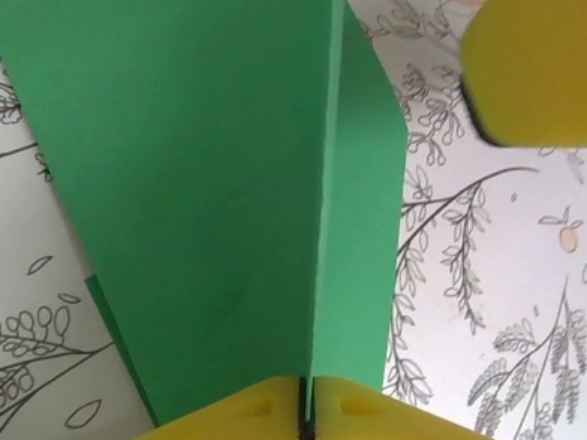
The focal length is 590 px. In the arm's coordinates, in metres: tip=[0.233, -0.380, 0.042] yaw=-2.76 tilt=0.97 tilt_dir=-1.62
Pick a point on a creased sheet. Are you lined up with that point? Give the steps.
Creased sheet: at (199, 101)
Going straight down, the gripper lands at: (238, 410)
Gap right in the picture ≈ -0.016 m
Gap up in the picture ≈ 0.059 m
Picture right, in the arm's axes = (cos(yaw), sin(yaw)) = (cos(-2.76), sin(-2.76)) = (-0.928, -0.372)
Picture up, in the arm's axes = (-sin(yaw), cos(yaw)) = (0.372, -0.928)
Move = gap right · picture right + gap up · picture up = -0.016 · (-0.928, -0.372) + 0.059 · (0.372, -0.928) = (0.037, -0.049) m
New position = tip + move = (0.233, -0.380) + (0.037, -0.049) = (0.270, -0.429) m
Length of the move = √(0.037² + (-0.049)²) = 0.061 m
Lined up (within 0.02 m)? 0.061 ≥ 0.02, so no
